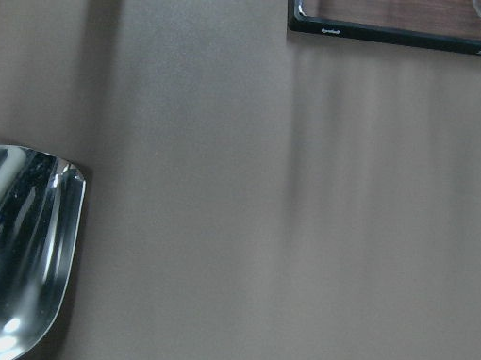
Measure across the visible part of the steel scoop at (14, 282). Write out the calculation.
Physical size ~ 13.8 cm
Opposite edges: (14, 146), (14, 358)
Size in pixels = 358 - 146 = 212 px
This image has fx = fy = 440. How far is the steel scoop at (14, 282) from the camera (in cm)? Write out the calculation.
Distance from the camera = focal length * physical size / size in pixels = 440 * 13.8 / 212 = 28.6 cm
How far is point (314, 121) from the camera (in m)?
0.352
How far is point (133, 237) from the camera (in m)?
0.319
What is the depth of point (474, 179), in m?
0.379
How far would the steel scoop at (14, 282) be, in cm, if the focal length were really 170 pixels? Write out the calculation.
Distance from the camera = focal length * physical size / size in pixels = 170 * 13.8 / 212 = 11.1 cm
